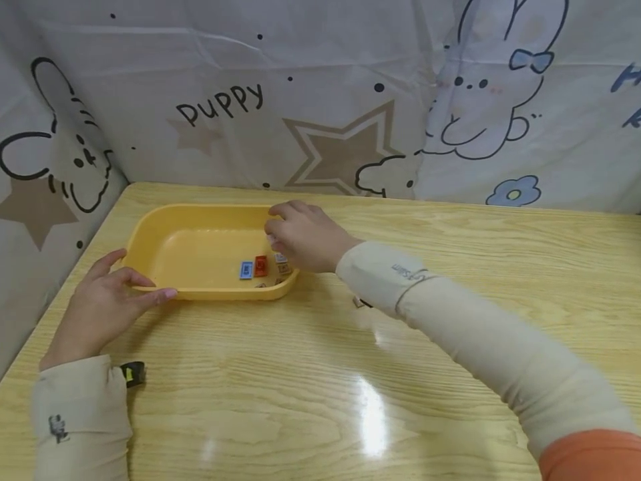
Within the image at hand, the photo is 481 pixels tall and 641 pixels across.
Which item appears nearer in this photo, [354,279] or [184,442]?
[354,279]

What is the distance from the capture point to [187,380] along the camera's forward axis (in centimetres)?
43.0

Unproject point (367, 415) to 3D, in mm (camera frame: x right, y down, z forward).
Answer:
(58, 238, 405)

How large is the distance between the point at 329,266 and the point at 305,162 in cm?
27.0

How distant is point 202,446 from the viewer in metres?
0.39

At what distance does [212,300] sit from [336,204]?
0.29 m

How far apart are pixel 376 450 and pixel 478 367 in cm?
21.7

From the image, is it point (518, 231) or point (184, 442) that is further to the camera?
point (518, 231)

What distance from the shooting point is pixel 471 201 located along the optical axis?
0.62 metres

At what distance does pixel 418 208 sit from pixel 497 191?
0.14 metres

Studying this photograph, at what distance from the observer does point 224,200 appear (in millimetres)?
630

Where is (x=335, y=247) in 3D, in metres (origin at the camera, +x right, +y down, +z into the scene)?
(0.017, 0.008, 0.367)

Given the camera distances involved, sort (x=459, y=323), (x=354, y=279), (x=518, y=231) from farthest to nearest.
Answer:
(x=518, y=231), (x=354, y=279), (x=459, y=323)

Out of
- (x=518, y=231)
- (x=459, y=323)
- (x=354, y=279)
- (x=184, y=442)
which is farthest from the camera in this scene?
(x=518, y=231)

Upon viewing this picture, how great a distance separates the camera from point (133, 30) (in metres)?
0.42

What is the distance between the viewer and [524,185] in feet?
1.91

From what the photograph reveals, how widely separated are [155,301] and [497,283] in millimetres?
496

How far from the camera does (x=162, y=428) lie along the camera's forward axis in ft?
1.30

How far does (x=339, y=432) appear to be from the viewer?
0.40 m

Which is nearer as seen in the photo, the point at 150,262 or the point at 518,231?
the point at 150,262

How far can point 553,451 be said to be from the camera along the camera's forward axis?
0.20 m

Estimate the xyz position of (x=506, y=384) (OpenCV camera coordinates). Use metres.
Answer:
(0.138, 0.118, 0.240)

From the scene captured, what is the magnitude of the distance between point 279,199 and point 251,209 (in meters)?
0.09
